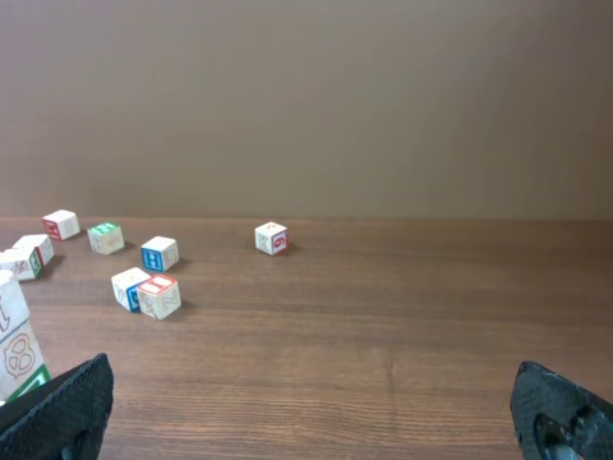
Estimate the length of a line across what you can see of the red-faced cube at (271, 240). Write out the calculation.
True size ≈ 4.1 cm
Opposite edges: (271, 222), (271, 254)
Apparent size = 254 - 222 = 32 px
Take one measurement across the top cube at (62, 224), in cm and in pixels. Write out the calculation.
True size ≈ 4.3 cm
Opposite edges: (45, 231), (76, 219)
Apparent size = √((76 - 45)² + (231 - 219)²) = 33 px
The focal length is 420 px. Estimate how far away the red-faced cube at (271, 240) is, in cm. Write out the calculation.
Depth = focal length · true size / apparent size = 420 · 4.1 / 32 = 53.8 cm
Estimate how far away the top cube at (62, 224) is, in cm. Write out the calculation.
Depth = focal length · true size / apparent size = 420 · 4.3 / 33 = 54.7 cm
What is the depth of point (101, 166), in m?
0.621
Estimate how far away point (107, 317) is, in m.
0.412
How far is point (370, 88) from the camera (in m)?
0.559
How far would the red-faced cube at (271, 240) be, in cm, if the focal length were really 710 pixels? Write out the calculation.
Depth = focal length · true size / apparent size = 710 · 4.1 / 32 = 91.0 cm
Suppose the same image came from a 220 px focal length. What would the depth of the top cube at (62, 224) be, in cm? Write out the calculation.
Depth = focal length · true size / apparent size = 220 · 4.3 / 33 = 28.7 cm
